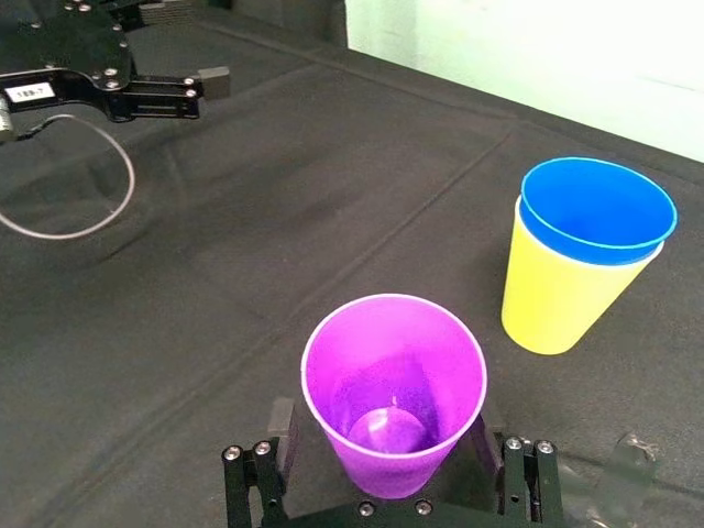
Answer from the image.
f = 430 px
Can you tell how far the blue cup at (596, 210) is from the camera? 21.9 cm
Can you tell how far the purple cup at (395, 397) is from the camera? 21.6 cm
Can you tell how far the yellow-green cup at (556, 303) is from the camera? 20.5 cm
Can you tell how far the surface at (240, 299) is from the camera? 28.0 cm
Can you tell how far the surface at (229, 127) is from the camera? 43.1 cm
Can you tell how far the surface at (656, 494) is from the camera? 19.3 cm
